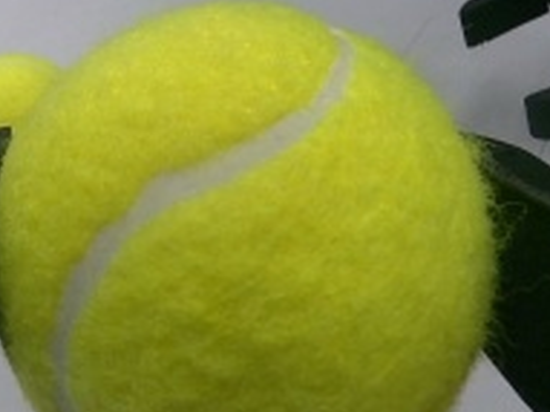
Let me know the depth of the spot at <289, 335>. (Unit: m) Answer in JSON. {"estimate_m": 0.065}
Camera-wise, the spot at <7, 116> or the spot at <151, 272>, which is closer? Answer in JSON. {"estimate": "spot at <151, 272>"}
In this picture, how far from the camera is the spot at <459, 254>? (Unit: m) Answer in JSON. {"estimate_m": 0.076}
